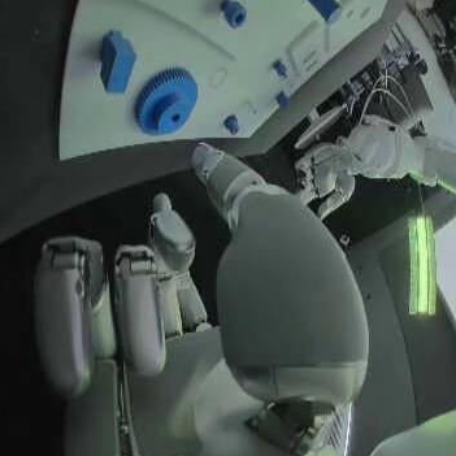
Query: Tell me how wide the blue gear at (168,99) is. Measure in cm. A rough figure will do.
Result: 6
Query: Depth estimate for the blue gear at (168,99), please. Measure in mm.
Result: 131
